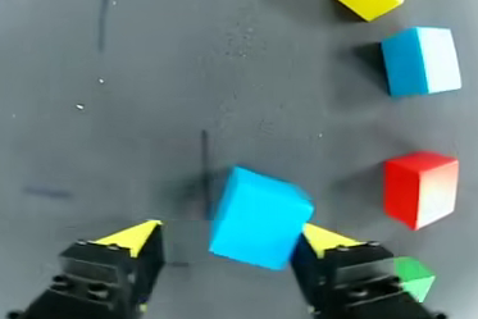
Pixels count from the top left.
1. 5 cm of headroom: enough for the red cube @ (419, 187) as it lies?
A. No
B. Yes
B
